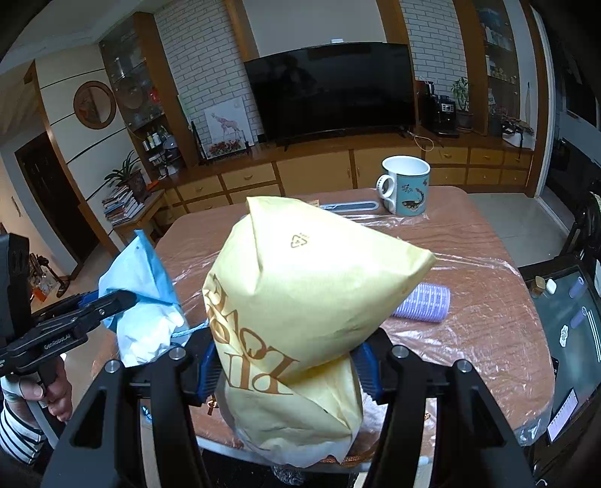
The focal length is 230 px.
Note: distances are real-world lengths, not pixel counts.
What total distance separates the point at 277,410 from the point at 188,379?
0.118 ft

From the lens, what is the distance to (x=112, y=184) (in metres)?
1.497

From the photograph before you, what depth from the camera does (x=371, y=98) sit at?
1.360 meters

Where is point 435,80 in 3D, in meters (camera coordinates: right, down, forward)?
(1.279, -1.518, 1.293)

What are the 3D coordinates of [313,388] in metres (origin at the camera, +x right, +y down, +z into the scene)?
(0.010, 0.054, 0.081)

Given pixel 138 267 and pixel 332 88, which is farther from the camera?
pixel 332 88

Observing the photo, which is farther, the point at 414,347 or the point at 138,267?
the point at 414,347

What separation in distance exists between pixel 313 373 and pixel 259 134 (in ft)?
7.198

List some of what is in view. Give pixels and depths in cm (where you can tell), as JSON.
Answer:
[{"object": "dark glass side table", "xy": [564, 308]}, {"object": "patterned mug", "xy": [407, 186], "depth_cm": 31.3}, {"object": "folded yellow paper bag", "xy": [300, 300], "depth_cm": 6.9}]

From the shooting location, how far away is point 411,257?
67mm

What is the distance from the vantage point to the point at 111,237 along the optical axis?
5.080ft

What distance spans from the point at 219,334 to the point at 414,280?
0.072 meters

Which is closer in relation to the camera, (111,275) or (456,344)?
(111,275)

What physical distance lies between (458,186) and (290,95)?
1.553m

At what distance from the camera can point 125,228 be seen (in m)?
1.547

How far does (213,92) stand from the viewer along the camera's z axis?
5.506 ft

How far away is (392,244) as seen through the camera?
7.1 centimetres

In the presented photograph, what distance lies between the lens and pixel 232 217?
1.560ft
